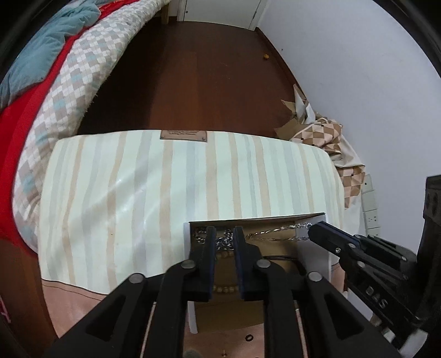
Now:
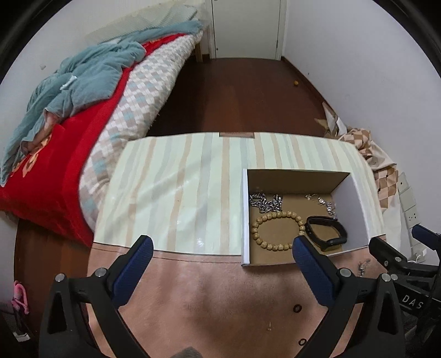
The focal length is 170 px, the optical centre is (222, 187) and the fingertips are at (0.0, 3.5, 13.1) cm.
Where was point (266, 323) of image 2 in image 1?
[220, 350]
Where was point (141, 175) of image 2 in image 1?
[70, 194]
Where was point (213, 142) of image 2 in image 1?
[151, 148]
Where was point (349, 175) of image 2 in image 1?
[322, 214]
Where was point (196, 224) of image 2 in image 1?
[135, 264]
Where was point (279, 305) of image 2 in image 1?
[230, 336]
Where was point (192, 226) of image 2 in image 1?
[131, 266]
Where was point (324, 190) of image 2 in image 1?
[288, 220]
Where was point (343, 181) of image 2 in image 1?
[313, 217]
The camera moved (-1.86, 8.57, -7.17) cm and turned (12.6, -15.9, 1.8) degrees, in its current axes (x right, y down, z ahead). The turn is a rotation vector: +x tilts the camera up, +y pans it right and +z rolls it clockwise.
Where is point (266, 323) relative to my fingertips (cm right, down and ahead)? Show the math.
Same point in image 1: (220, 350)
Lens distortion: too large to triangulate
Depth ≈ 17.1 cm
Right of the camera ≈ 6.2 cm
Down from the camera ≈ 18.8 cm
Offset = (right, down, depth) − fingertips = (6.2, 18.8, 17.1) − (0.0, 3.5, 13.1) = (6.2, 15.3, 4.0) cm
Would closing now pinch that exact spot? no
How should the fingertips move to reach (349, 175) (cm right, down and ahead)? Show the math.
Same point in image 1: (322, 214)
Lens distortion: too large to triangulate
Depth ≈ 20.6 cm
Right of the camera ≈ 19.6 cm
Down from the camera ≈ -1.9 cm
Offset = (right, down, depth) − fingertips = (19.6, -1.9, 20.6) − (0.0, 3.5, 13.1) = (19.6, -5.4, 7.5) cm
Would closing now pinch that exact spot? no
